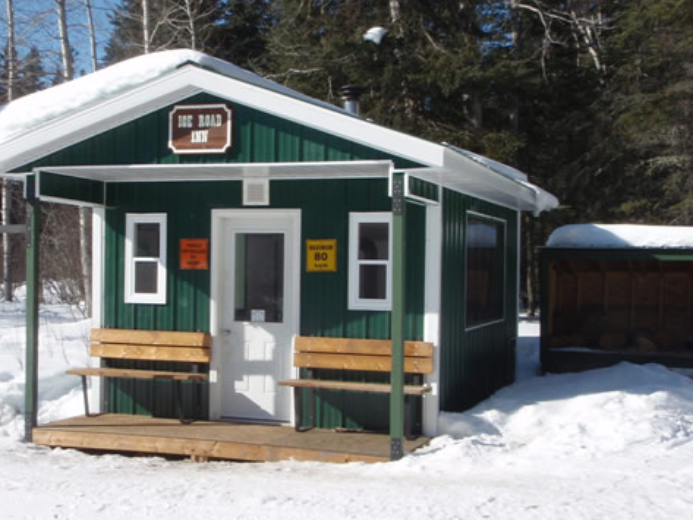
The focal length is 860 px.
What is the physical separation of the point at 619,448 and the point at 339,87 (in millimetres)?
13513

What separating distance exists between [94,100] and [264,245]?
2337mm

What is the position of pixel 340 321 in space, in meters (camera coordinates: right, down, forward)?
(-0.06, 0.59, 8.22)

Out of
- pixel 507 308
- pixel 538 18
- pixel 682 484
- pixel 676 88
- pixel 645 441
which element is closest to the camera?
pixel 682 484

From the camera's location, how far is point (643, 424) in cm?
813

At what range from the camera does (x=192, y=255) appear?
28.1 feet

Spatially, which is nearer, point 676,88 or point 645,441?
point 645,441

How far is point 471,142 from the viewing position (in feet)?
59.4

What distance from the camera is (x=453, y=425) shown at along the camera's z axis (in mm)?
8124

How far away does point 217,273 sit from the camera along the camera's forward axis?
8.50 metres

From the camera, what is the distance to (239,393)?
863 centimetres

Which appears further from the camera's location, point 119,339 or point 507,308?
point 507,308

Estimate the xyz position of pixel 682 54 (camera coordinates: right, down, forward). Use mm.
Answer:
(7059, -4319, 18403)

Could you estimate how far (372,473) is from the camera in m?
6.71

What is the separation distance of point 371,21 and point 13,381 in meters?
12.0

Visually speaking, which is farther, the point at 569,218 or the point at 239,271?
the point at 569,218

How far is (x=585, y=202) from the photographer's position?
2030 centimetres

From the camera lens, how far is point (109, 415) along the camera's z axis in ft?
28.7

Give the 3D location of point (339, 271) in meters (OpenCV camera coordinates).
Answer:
(-0.07, 0.11, 8.23)

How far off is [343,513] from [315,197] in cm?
354

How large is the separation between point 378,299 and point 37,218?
3303mm

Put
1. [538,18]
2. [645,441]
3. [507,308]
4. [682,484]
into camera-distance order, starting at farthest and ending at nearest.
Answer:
[538,18] > [507,308] > [645,441] > [682,484]

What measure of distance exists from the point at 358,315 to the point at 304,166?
171cm
